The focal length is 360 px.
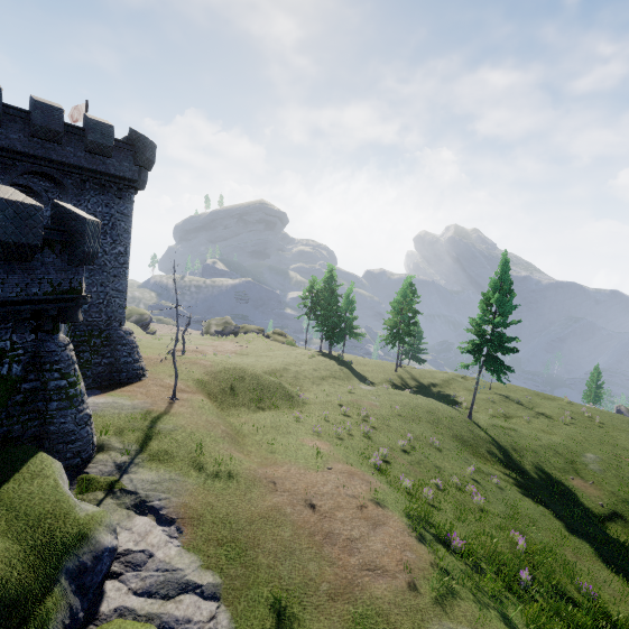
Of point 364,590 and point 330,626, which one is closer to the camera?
point 330,626

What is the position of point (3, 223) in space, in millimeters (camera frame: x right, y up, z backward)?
(-9125, 2659, -10192)

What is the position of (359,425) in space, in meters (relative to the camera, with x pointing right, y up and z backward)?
(3.10, -7.76, -25.48)

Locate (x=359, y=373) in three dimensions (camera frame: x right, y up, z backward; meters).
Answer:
(5.36, -7.17, -43.80)

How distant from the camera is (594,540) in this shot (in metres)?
21.2

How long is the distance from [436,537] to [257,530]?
7044 mm

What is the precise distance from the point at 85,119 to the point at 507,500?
33.2m

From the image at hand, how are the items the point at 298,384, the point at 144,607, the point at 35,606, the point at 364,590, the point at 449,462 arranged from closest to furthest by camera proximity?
the point at 35,606
the point at 144,607
the point at 364,590
the point at 449,462
the point at 298,384

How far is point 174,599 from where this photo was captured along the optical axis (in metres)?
10.4

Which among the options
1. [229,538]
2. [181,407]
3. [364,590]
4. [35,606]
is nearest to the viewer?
[35,606]

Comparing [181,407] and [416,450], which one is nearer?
[181,407]

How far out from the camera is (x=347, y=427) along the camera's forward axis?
2437 centimetres

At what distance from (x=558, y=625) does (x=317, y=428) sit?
44.3ft

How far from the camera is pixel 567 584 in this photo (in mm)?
15756

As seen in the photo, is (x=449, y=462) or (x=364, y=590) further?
(x=449, y=462)

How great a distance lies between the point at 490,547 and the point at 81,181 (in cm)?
2820

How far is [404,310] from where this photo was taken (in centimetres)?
5066

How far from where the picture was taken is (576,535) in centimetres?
2119

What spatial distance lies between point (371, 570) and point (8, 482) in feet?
37.8

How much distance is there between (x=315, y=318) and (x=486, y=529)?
1579 inches

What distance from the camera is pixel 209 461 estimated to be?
16.0 metres

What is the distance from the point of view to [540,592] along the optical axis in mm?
14559

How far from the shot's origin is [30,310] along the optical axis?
12216mm
